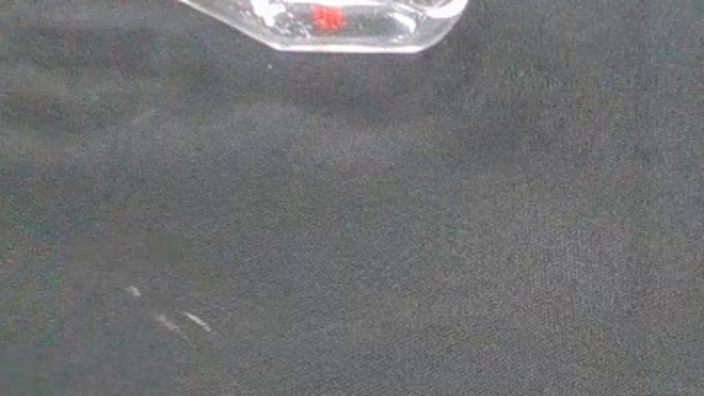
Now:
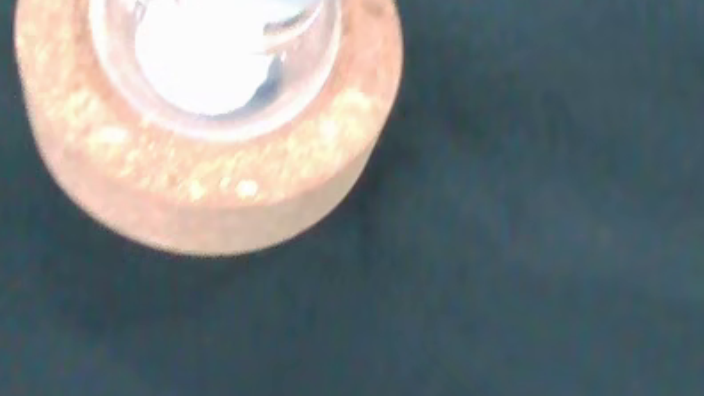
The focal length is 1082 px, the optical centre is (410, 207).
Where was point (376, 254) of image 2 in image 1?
out of view
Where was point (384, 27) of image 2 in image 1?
out of view
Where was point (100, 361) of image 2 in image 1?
out of view
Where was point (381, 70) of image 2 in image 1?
out of view
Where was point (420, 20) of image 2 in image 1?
out of view
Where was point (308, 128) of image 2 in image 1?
out of view
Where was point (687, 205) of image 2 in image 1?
out of view
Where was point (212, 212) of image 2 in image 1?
out of view
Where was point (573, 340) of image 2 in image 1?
out of view
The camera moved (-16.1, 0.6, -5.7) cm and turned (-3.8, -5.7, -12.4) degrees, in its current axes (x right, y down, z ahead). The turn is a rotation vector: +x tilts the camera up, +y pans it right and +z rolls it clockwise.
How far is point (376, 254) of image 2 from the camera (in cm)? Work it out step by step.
In image 1: out of view, so can't triangulate
Estimated depth ≈ 24.6 cm
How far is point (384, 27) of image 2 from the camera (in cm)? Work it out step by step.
In image 1: out of view, so can't triangulate
Estimated depth ≈ 23.5 cm
